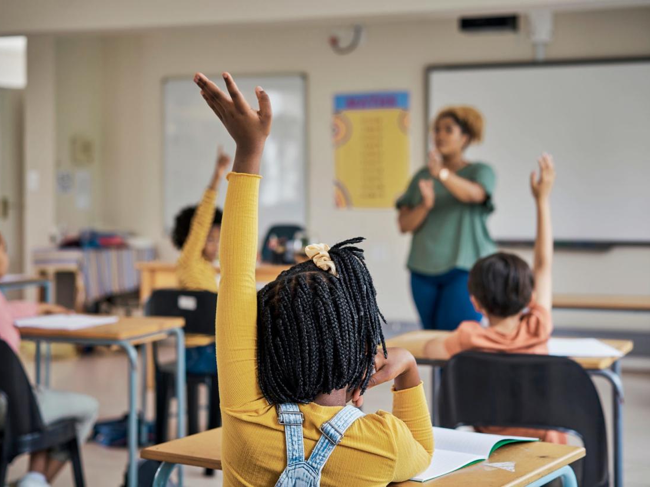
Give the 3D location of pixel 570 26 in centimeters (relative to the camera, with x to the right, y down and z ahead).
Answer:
(166, -147, 587)

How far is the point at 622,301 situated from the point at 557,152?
2569mm

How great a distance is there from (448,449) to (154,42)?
234 inches

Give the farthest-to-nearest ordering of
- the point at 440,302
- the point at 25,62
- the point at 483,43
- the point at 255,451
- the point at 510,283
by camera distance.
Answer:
the point at 25,62
the point at 483,43
the point at 440,302
the point at 510,283
the point at 255,451

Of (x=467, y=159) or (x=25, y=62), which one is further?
(x=25, y=62)

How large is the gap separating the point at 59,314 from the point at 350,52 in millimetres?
3785

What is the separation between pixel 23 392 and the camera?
2.40m

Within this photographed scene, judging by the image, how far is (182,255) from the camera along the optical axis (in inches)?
135

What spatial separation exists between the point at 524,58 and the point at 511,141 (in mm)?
577

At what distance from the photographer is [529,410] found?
197 centimetres

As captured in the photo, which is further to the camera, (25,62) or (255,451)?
(25,62)

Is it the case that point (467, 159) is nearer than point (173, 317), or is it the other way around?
point (173, 317)

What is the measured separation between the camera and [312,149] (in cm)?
646

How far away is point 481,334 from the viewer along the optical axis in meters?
2.15

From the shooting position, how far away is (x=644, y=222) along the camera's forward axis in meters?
5.72

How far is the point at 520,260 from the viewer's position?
2177 mm

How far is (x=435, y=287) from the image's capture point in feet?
11.0

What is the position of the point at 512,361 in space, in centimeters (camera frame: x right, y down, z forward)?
(43, 27, 197)

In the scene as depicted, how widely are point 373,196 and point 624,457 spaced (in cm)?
309

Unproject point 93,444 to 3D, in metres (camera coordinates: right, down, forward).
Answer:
(-1.02, 0.89, 3.82)

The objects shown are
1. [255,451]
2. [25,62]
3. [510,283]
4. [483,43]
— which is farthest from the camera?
[25,62]

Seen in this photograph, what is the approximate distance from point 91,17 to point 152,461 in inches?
124

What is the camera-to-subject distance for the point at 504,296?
214 cm
